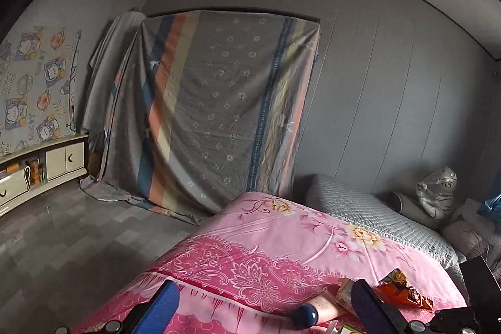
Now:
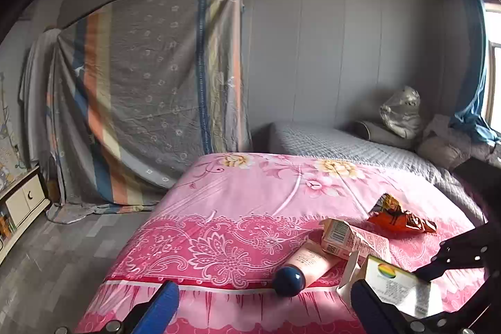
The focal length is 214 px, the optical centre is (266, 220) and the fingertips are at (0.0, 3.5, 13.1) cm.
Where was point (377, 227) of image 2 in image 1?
[383, 294]
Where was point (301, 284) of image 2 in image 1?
[314, 321]
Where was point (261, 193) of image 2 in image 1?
[297, 242]
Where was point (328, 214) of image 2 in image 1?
[346, 274]
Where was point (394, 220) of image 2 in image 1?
[398, 292]
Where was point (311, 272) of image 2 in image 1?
[324, 314]
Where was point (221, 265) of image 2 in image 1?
[255, 290]
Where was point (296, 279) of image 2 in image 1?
[311, 316]
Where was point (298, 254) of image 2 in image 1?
[317, 298]
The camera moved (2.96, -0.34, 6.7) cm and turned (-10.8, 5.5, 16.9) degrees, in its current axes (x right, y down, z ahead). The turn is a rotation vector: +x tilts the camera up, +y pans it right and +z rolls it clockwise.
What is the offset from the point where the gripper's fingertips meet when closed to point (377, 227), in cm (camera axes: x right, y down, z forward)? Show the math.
Match in image 1: (383, 294)
Lens distortion: too large to triangulate
Depth by eye ≈ 31.5 cm
Right of the camera ≈ 18.2 cm
Down from the camera ≈ 1.1 cm
From the fingertips = (right, down, depth) - fingertips = (18.2, 1.1, 31.5) - (0.0, 3.5, 13.1) = (18.2, -2.4, 18.4) cm
Is that point where the fingertips would close? no
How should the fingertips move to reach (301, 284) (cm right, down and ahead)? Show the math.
Match in image 1: (314, 321)
Lens distortion: too large to triangulate
Depth by eye ≈ 20.4 cm
Right of the camera ≈ 3.5 cm
Down from the camera ≈ 6.4 cm
From the fingertips = (right, down, depth) - fingertips = (3.5, 6.4, 20.4) - (0.0, 3.5, 13.1) = (3.5, 2.9, 7.3) cm
Is that point where the fingertips would close? no
